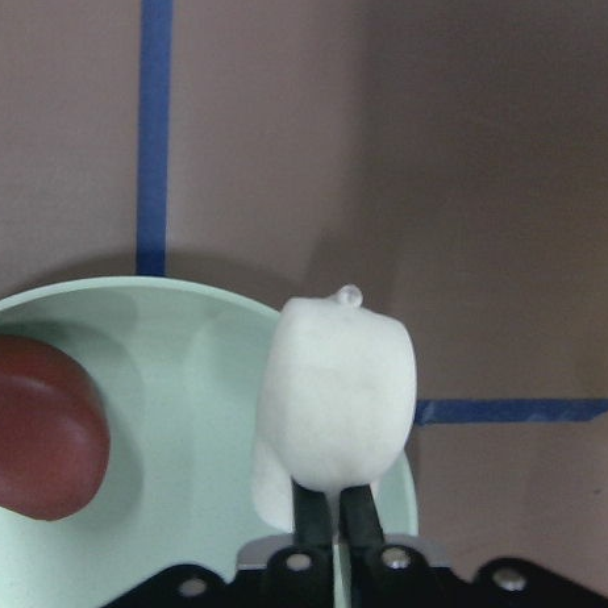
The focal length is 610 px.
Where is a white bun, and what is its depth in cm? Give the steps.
Pixel: (337, 398)
Endpoints: (331, 492), (343, 289)
Span in pixels = √((343 − 331)² + (492 − 289)²) = 203 px
Real span ≈ 5.3 cm
Distance from the camera = focal length × real span ÷ span in pixels = 610 × 5.3 ÷ 203 = 15.9 cm
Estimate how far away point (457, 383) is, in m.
0.267
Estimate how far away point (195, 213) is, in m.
0.243
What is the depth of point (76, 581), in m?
0.257
